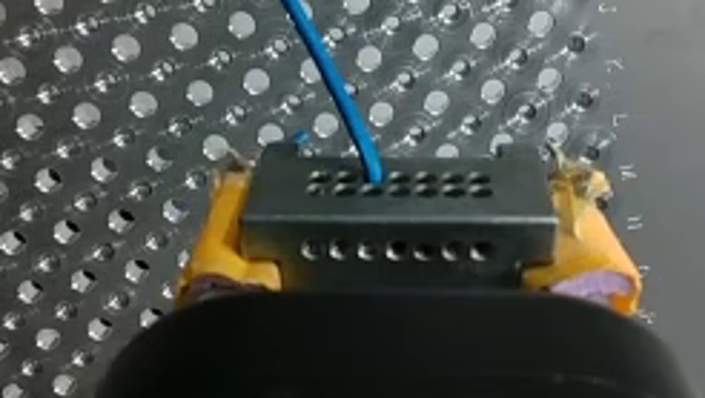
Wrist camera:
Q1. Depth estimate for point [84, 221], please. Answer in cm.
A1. The camera is 32.2 centimeters from point [84, 221].

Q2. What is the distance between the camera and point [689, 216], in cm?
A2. Maybe 33.8 centimeters.

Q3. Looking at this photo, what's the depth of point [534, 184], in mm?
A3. Roughly 126 millimeters.

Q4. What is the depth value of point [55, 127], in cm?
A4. Close to 31.1 centimeters.

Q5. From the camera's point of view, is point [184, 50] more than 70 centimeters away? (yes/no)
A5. No

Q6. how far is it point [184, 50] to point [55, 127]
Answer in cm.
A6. It comes to 5.4 centimeters.

